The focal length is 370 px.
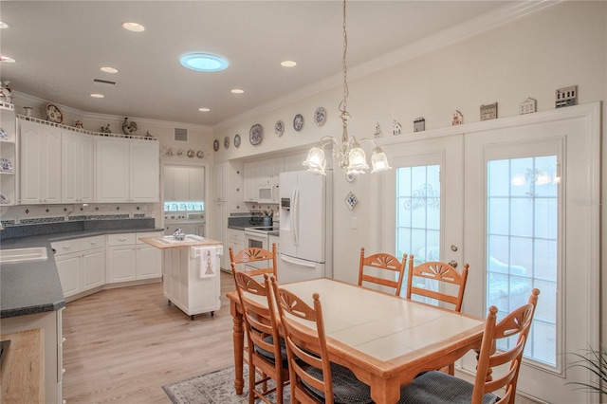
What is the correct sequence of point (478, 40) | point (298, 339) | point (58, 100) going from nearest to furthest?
point (298, 339) → point (478, 40) → point (58, 100)

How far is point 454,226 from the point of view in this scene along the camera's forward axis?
3062mm

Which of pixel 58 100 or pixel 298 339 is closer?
pixel 298 339

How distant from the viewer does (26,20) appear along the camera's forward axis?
2873 millimetres

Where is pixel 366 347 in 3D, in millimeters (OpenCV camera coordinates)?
(282, 652, 1646)

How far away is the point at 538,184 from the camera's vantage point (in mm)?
2590

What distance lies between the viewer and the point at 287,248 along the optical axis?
15.9ft

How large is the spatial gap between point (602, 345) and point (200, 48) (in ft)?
12.6

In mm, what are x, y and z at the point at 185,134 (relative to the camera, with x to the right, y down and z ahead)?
(-2252, -1293, 7008)

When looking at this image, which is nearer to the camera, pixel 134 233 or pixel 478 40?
pixel 478 40

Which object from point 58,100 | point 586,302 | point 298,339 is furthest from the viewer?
point 58,100

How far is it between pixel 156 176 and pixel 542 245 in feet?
18.8

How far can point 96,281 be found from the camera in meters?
5.51

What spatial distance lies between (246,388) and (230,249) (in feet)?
3.49

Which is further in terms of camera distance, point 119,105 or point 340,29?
point 119,105

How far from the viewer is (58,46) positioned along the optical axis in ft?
11.0

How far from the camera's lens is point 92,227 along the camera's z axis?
19.7ft

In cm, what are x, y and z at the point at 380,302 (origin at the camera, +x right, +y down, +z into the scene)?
(49, 64, 235)

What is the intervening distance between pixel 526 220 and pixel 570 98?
86cm

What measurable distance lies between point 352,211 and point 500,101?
71.1 inches

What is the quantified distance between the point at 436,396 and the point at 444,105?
91.1 inches

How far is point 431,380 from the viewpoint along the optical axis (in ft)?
6.24

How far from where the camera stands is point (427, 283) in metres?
3.33
